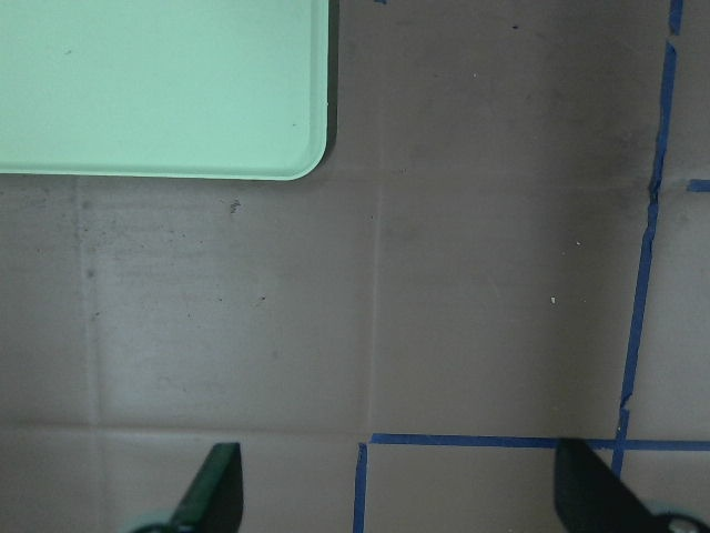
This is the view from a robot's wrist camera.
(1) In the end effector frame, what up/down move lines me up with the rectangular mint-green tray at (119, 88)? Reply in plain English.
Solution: That's 6.9 inches up, gripper frame.
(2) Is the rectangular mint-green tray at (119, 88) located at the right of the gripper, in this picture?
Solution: no
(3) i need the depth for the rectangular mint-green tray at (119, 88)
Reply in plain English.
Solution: Its depth is about 16.2 inches.
